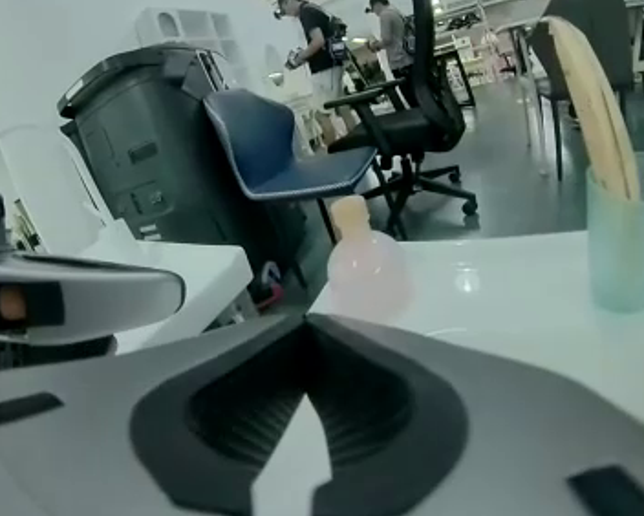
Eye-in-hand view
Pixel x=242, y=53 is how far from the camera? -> 2279 mm
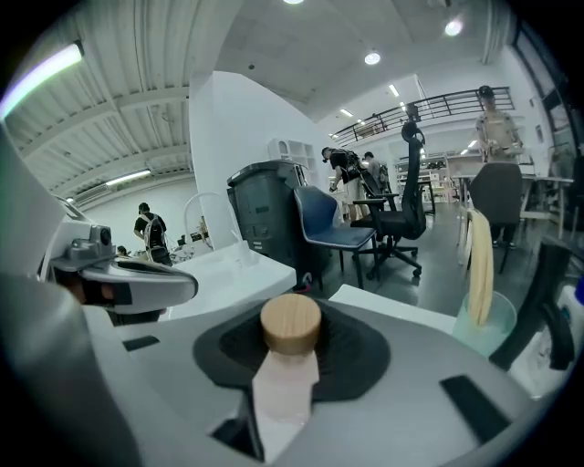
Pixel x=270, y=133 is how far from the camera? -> 2213 mm
